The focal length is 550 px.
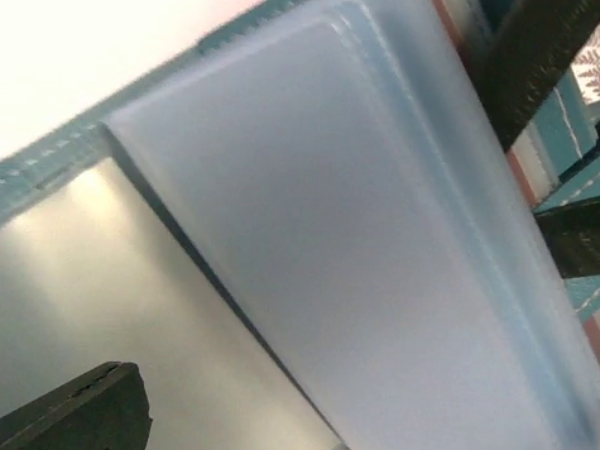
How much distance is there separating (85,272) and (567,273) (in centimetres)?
8.8

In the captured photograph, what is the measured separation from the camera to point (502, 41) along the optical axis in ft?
0.21

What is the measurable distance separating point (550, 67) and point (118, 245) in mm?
86

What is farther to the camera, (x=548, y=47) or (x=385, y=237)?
(x=385, y=237)

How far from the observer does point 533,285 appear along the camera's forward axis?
77 mm

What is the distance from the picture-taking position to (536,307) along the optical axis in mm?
79

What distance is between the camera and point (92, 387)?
8.9cm

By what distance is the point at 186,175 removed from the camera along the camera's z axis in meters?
0.10

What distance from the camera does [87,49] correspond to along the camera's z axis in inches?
19.68

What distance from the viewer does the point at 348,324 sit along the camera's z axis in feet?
0.34

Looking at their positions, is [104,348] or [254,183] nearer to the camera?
[254,183]

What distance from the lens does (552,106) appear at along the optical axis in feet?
0.26

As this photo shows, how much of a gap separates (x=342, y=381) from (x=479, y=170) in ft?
0.20

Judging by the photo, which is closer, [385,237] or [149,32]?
[385,237]

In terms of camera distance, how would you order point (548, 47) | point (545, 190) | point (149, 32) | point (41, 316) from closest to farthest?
point (548, 47) → point (545, 190) → point (41, 316) → point (149, 32)

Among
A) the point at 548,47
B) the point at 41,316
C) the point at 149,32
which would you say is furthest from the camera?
the point at 149,32

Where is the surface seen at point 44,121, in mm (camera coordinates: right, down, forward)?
(-217, -90, 508)

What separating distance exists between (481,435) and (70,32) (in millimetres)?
489

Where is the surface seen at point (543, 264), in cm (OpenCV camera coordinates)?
(3.7, 0.6, 7.8)

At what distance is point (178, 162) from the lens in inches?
3.94

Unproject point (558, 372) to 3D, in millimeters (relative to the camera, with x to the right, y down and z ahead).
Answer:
(42, 24, 84)

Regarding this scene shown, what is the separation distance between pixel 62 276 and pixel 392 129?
0.241ft

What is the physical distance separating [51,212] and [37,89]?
1.424 ft
